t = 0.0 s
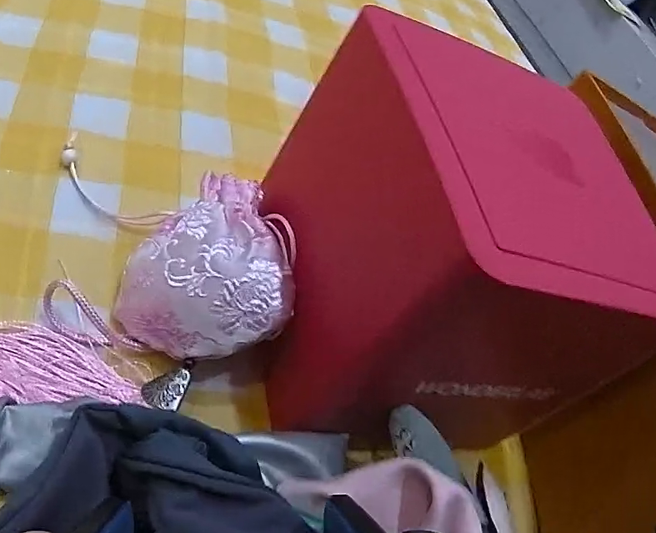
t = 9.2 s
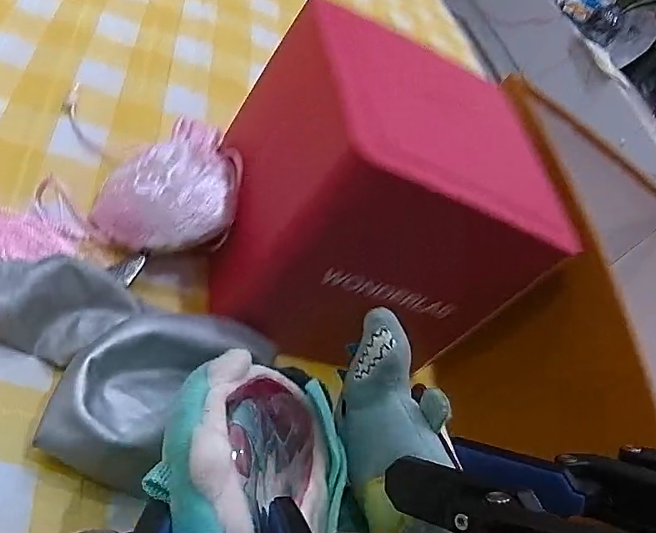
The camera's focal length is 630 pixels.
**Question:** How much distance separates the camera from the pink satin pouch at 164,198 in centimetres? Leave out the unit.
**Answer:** 24.9

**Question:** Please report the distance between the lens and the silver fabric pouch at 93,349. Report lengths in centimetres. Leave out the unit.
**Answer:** 19.6

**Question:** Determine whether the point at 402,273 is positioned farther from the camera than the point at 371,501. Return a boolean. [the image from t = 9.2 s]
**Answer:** True

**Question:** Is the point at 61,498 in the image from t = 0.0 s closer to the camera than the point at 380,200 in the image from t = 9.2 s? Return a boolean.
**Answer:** True

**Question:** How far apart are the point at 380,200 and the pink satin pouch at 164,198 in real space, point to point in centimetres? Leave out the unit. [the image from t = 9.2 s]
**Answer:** 9.4

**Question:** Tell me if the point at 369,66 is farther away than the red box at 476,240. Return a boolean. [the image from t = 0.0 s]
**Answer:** True

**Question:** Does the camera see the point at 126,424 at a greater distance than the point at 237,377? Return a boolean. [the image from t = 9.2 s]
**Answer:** True

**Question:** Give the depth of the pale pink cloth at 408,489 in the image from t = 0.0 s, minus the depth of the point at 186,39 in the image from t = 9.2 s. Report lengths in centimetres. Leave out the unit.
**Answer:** -23.7

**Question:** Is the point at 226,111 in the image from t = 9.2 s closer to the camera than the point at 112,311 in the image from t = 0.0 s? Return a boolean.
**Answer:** False

